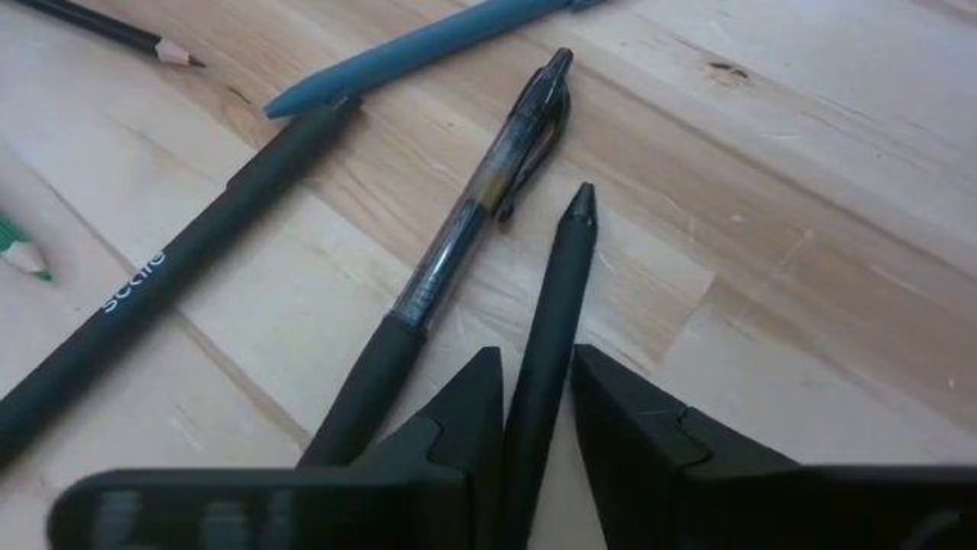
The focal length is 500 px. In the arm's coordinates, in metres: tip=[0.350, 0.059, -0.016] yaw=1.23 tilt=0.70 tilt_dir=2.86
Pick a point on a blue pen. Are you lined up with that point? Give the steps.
Blue pen: pixel (435, 42)
Going straight down, the gripper lands at: (538, 360)
Error right in the image ≈ -0.027 m
Error up in the image ≈ 0.092 m
Image right, in the arm's axes = (cos(yaw), sin(yaw)) = (cos(1.23), sin(1.23)) = (0.334, 0.942)
Image up, in the arm's axes = (-sin(yaw), cos(yaw)) = (-0.942, 0.334)
Move = error right × image right + error up × image up = -0.027 × (0.334, 0.942) + 0.092 × (-0.942, 0.334) = (-0.096, 0.005) m
Target = tip + move = (0.350, 0.059) + (-0.096, 0.005) = (0.254, 0.064) m
Length of the move = √((-0.096)² + 0.005²) = 0.096 m
Lined up (within 0.02 m)? 0.096 ≥ 0.02, so no
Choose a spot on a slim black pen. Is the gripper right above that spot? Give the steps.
Slim black pen: pixel (561, 283)
Going straight down, the gripper lands at: (538, 360)
Error right in the image ≈ 0.005 m
Error up in the image ≈ 0.018 m
Image right, in the arm's axes = (cos(yaw), sin(yaw)) = (cos(1.23), sin(1.23)) = (0.334, 0.942)
Image up, in the arm's axes = (-sin(yaw), cos(yaw)) = (-0.942, 0.334)
Move = error right × image right + error up × image up = 0.005 × (0.334, 0.942) + 0.018 × (-0.942, 0.334) = (-0.015, 0.011) m
Target = tip + move = (0.350, 0.059) + (-0.015, 0.011) = (0.335, 0.070) m
Length of the move = √((-0.015)² + 0.011²) = 0.019 m
Lined up (within 0.02 m)? 0.019 < 0.02, so yes
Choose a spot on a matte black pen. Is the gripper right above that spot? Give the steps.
Matte black pen: pixel (185, 265)
Going straight down, the gripper lands at: (538, 360)
Error right in the image ≈ -0.086 m
Error up in the image ≈ 0.023 m
Image right, in the arm's axes = (cos(yaw), sin(yaw)) = (cos(1.23), sin(1.23)) = (0.334, 0.942)
Image up, in the arm's axes = (-sin(yaw), cos(yaw)) = (-0.942, 0.334)
Move = error right × image right + error up × image up = -0.086 × (0.334, 0.942) + 0.023 × (-0.942, 0.334) = (-0.050, -0.073) m
Target = tip + move = (0.350, 0.059) + (-0.050, -0.073) = (0.300, -0.014) m
Length of the move = √((-0.050)² + (-0.073)²) = 0.088 m
Lined up (within 0.02 m)? 0.088 ≥ 0.02, so no
